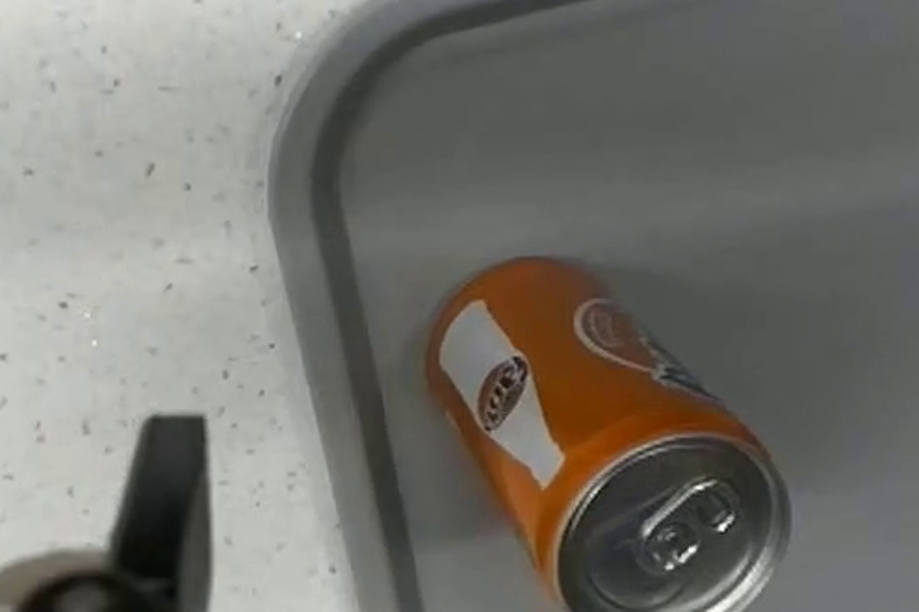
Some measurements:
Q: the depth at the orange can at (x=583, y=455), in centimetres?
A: Roughly 29.0 cm from the viewpoint.
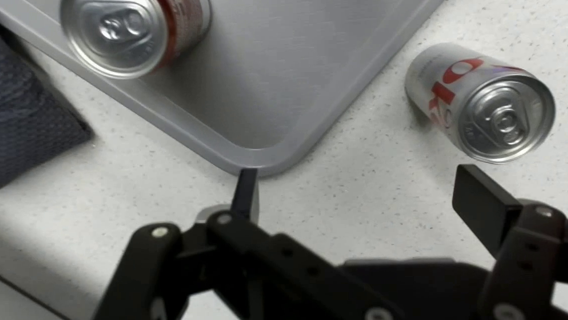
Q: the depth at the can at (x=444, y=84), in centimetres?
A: Roughly 22.7 cm from the viewpoint.
